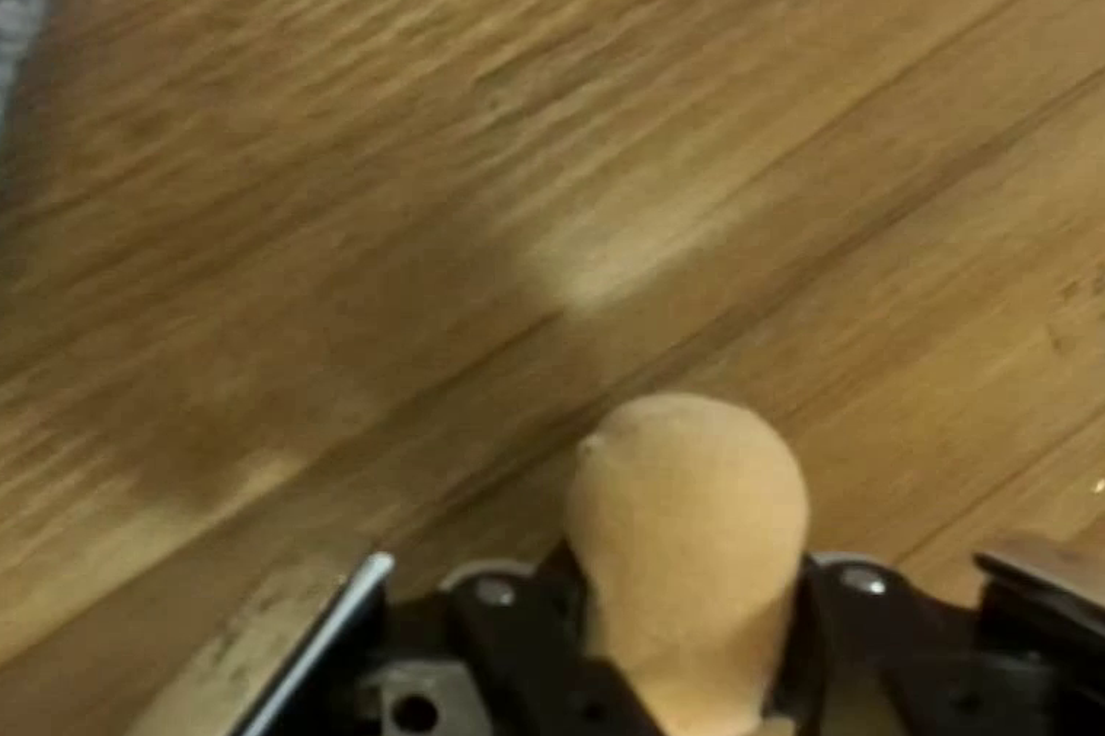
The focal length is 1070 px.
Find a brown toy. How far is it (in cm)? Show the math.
Pixel: (692, 505)
Edges: (572, 550), (794, 598)
Size in pixels = √((794 − 572)² + (598 − 550)²) = 227 px
Real size ≈ 2.8 cm
Depth = focal length × real size ÷ size in pixels = 1070 × 2.8 ÷ 227 = 13.2 cm
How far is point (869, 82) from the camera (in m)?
0.17
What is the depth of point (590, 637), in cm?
12.7
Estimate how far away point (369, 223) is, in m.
0.14
